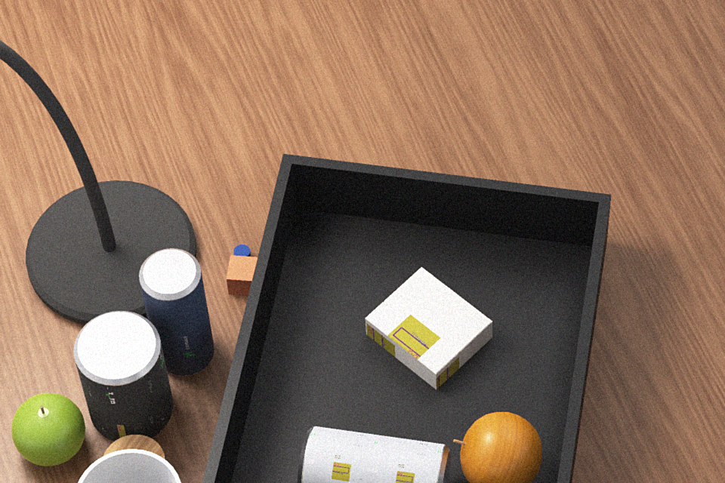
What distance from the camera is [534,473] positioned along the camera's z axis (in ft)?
6.328

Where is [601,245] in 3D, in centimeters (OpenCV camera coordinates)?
(21.1, 0.4, 202.1)

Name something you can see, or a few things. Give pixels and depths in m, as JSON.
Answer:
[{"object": "can", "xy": [124, 375], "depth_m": 1.923}]

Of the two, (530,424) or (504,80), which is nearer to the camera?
(530,424)

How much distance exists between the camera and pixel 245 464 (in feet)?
6.538

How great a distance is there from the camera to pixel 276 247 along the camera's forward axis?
6.763ft

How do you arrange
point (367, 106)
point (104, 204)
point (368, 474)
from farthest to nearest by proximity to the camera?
point (367, 106) > point (104, 204) > point (368, 474)

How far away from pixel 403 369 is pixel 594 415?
174 millimetres

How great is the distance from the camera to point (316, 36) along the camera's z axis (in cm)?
226.2

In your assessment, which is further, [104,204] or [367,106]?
[367,106]

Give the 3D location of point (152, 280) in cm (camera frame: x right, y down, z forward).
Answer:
(-17.9, 3.3, 194.7)

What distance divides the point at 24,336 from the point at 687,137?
65.0cm

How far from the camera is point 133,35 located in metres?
2.271

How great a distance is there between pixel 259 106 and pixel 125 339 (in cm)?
36.0

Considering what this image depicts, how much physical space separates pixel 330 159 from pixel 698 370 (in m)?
0.382

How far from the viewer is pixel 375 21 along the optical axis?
7.447 ft

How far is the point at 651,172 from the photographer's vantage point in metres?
2.155

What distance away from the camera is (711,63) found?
2225mm
